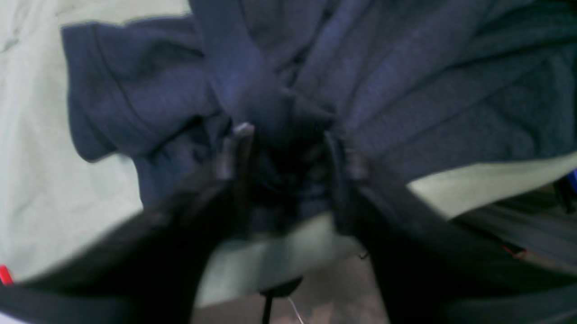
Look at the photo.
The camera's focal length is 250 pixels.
Camera-wise, point 253,252 or point 207,133, which is closer? Answer: Depth-wise, of point 253,252 and point 207,133, the nearer is point 207,133.
How far does the camera sit from point 163,32? I need it in meters. Answer: From the lens, point 163,32 is about 0.121 m away.
Estimate depth: point 201,109. I need it in meters. Answer: Point 201,109 is at a depth of 0.124 m.
Is point 326,76 more remote from the camera than point 73,245? Answer: no
